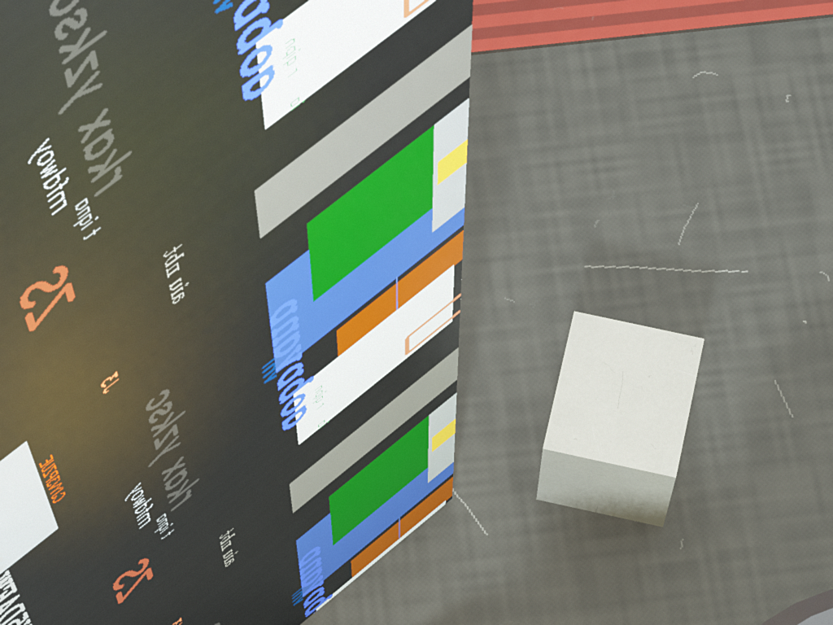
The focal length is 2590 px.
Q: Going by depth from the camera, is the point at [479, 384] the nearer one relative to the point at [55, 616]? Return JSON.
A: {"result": false}
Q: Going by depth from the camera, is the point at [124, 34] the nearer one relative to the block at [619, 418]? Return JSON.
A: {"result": true}
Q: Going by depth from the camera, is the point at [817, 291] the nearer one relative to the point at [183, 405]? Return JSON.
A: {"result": false}
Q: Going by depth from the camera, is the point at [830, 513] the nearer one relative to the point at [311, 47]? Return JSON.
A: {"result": false}
